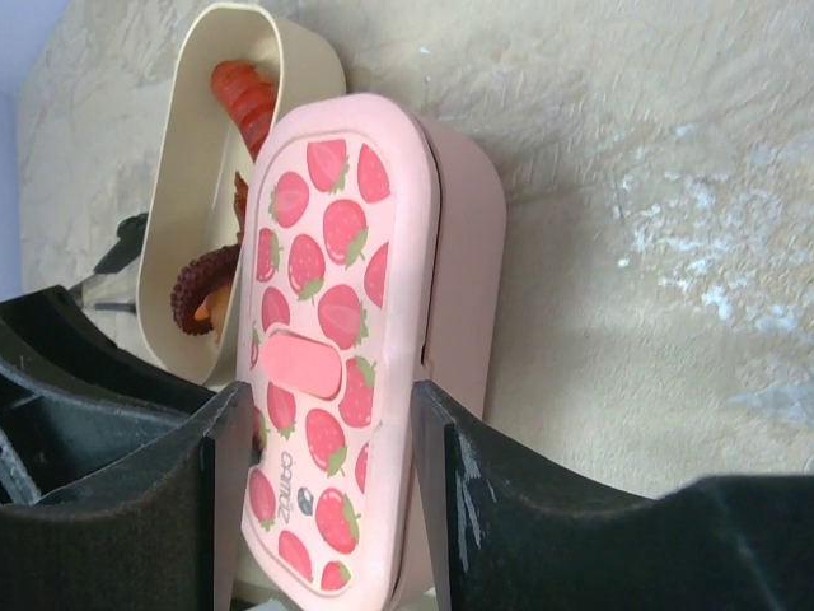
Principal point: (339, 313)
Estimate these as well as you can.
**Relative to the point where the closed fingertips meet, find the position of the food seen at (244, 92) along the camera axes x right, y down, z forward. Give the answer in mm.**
(-44, -134, 121)

